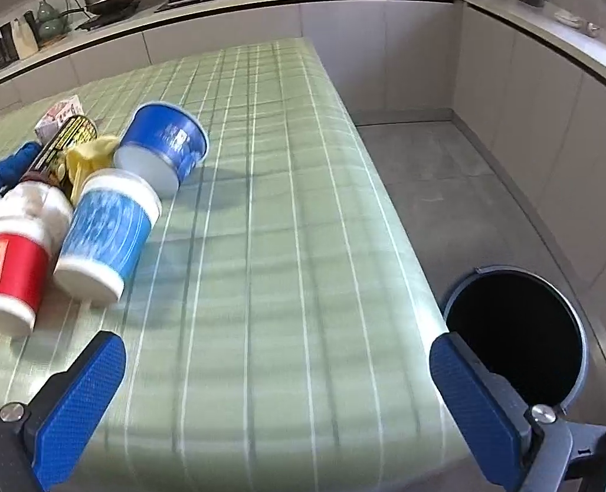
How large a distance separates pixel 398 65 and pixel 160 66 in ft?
4.813

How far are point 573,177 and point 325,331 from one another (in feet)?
4.288

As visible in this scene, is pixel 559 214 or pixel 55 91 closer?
pixel 559 214

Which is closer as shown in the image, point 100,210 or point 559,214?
point 100,210

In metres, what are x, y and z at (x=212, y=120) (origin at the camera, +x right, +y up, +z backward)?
(-0.107, 0.150, -0.405)

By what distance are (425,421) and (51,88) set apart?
83.63 inches

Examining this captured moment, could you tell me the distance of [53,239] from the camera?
0.246 meters

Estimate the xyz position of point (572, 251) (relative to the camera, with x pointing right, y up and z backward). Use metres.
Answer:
(1.033, -0.033, -1.102)

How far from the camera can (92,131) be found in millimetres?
381

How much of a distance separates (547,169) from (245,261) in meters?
1.412

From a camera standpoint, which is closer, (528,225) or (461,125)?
(528,225)

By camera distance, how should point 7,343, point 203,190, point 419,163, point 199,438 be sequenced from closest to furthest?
point 199,438 → point 7,343 → point 203,190 → point 419,163

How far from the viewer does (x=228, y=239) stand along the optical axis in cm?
27.1

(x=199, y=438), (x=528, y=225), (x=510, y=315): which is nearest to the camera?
(x=199, y=438)

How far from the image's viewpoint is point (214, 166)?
0.339 metres

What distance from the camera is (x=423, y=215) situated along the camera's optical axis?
1.461 meters

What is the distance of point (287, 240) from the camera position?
266 mm

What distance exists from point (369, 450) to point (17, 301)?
0.243 metres

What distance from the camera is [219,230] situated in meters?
0.279

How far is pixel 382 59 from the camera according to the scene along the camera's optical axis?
164.0 centimetres

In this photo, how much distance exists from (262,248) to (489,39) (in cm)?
167.2

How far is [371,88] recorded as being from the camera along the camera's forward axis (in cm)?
176.2

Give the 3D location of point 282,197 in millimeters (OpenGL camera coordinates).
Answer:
(-17, 40, -299)
